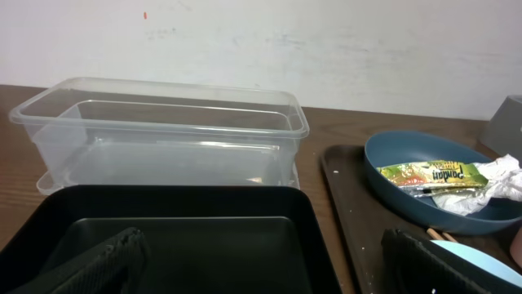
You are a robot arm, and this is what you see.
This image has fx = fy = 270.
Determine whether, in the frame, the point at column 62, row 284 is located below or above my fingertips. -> below
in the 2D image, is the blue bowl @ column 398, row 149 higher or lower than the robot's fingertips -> higher
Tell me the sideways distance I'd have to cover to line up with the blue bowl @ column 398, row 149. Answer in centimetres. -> right: 23 cm
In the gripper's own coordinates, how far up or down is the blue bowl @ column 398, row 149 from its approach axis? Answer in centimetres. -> down: 13 cm
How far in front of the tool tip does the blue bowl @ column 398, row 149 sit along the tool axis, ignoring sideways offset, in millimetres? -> roughly 331 mm
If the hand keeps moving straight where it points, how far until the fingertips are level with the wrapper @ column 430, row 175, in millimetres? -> roughly 239 mm
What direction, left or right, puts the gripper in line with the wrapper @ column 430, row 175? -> right
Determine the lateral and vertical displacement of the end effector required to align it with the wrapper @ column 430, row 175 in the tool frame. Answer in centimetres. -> right: 23 cm and down: 12 cm
